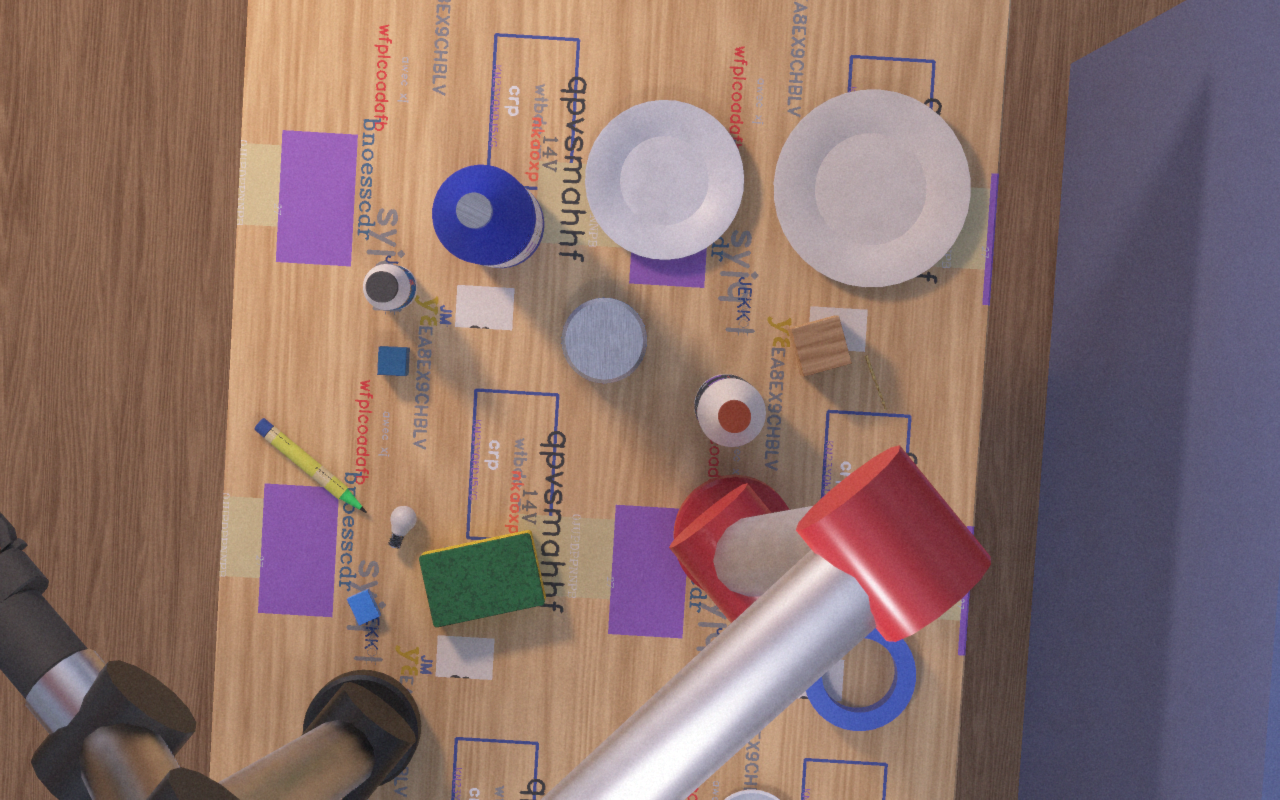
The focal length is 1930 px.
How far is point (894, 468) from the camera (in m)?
1.315
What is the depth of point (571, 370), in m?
1.952
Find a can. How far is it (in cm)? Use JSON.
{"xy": [604, 340], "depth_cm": 191.5}
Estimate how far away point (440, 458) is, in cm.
195.7
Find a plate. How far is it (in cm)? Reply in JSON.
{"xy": [664, 179], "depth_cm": 193.8}
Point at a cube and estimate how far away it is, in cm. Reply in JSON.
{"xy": [393, 361], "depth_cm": 192.4}
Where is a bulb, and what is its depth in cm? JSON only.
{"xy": [401, 525], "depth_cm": 193.6}
